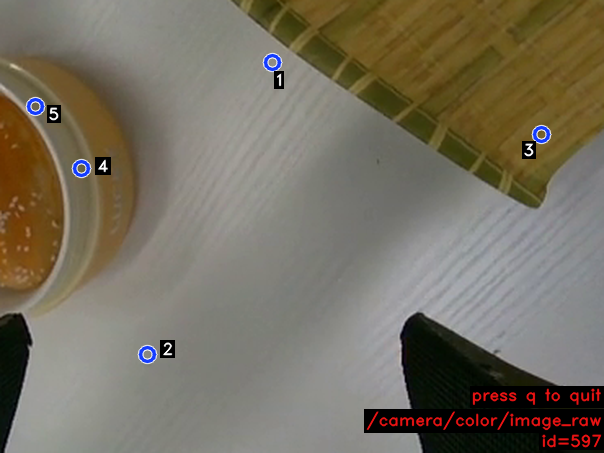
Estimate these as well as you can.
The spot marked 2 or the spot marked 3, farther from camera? the spot marked 2
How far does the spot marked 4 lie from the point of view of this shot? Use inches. 9.5 inches
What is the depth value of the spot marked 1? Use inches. 10.5 inches
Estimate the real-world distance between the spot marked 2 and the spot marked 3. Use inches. 7.9 inches
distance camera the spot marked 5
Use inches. 9.1 inches
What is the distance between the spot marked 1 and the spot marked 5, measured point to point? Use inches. 3.8 inches
